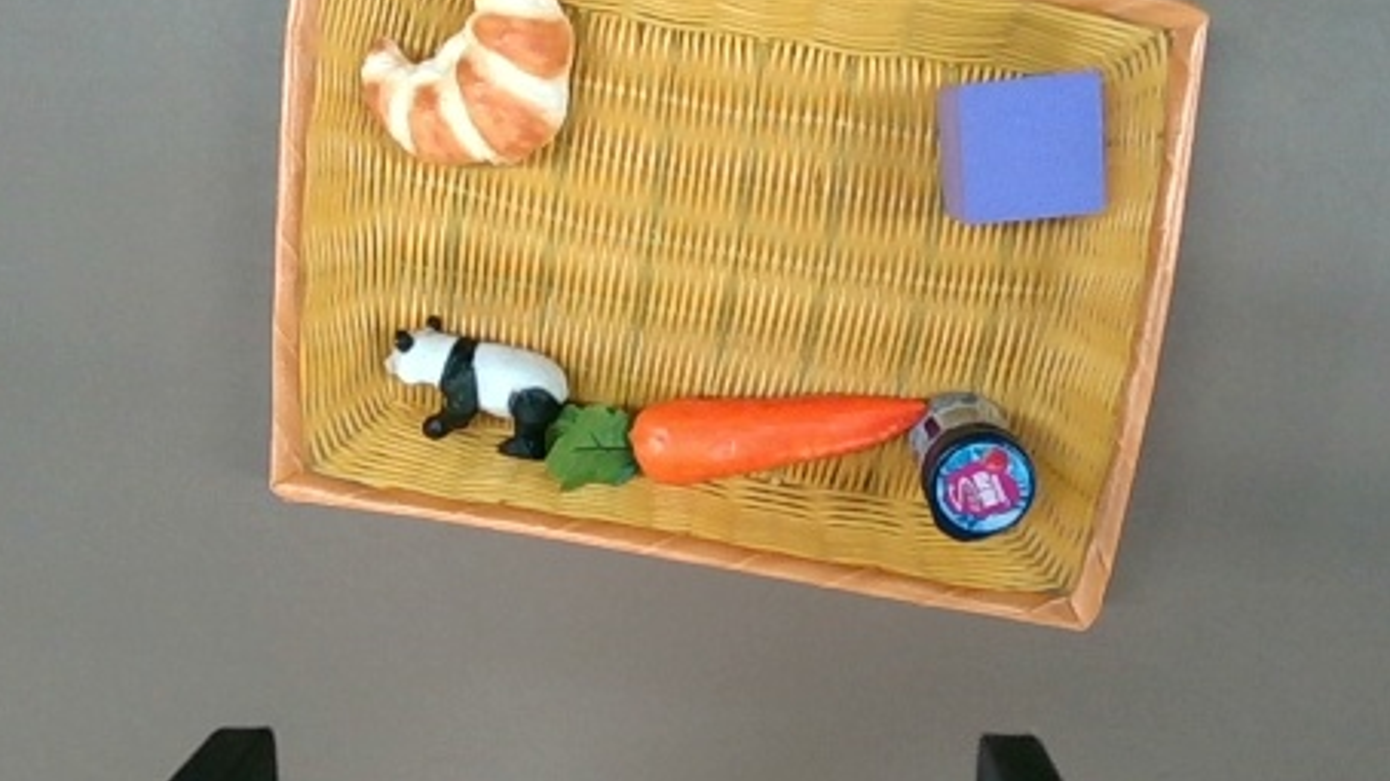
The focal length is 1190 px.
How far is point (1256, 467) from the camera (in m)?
0.598
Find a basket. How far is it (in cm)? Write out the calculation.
Position in the image: (730, 228)
Edges: (278, 182), (1165, 318)
Span in the image = √((1165 − 278)² + (318 − 182)²) = 897 px
Actual span ≈ 39.9 cm
Distance from the camera = focal length × actual span / span in the image = 1190 × 39.9 / 897 = 52.9 cm
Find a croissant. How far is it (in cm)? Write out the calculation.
Position in the image: (485, 99)
Edges: (404, 147), (557, 4)
Span in the image = √((557 − 404)² + (147 − 4)²) = 209 px
Actual span ≈ 9.6 cm
Distance from the camera = focal length × actual span / span in the image = 1190 × 9.6 / 209 = 54.7 cm
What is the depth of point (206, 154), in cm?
59.6
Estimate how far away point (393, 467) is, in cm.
57.6
